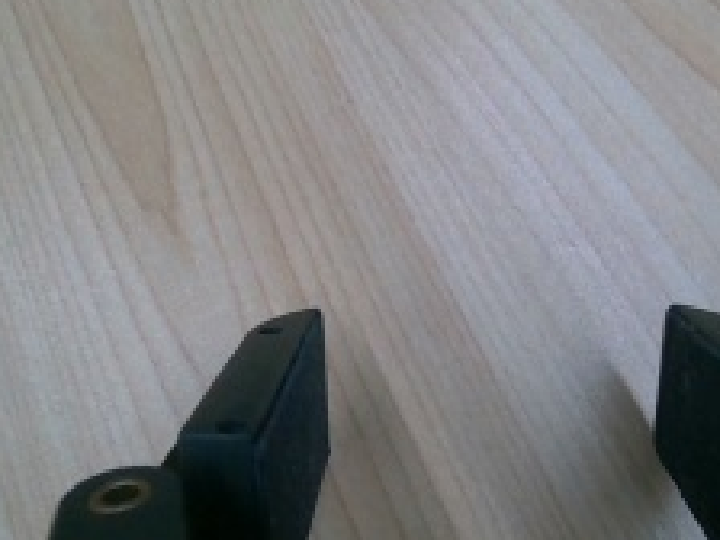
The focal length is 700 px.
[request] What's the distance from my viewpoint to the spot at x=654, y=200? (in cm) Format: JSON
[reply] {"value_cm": 12.1}
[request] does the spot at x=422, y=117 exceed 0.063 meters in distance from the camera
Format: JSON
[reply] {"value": true}
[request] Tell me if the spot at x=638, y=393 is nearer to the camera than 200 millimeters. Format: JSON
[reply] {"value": true}
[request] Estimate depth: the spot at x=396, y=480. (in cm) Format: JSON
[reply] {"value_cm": 10.5}
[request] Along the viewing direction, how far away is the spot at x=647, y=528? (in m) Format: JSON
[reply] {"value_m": 0.099}
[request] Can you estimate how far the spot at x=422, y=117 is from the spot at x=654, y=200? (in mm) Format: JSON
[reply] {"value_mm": 45}
